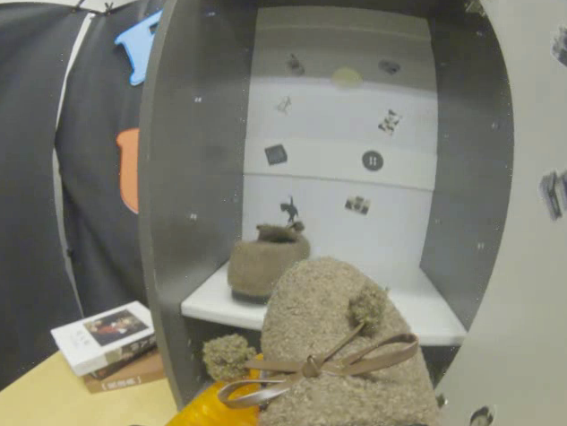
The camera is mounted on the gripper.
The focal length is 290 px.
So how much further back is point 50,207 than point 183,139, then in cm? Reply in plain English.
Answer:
Estimated 45.2 centimeters.
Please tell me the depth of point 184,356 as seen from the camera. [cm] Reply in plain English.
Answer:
Point 184,356 sits about 33.5 centimeters away.
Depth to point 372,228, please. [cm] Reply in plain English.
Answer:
Depth: 52.5 centimeters.
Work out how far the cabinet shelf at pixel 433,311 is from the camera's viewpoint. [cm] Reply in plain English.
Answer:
Depth: 32.6 centimeters.
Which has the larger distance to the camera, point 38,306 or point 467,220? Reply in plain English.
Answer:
The farther one is point 38,306.
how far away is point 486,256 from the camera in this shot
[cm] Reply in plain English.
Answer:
The camera is 27.5 centimeters from point 486,256.
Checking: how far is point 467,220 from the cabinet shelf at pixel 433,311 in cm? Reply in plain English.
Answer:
About 14.7 centimeters.
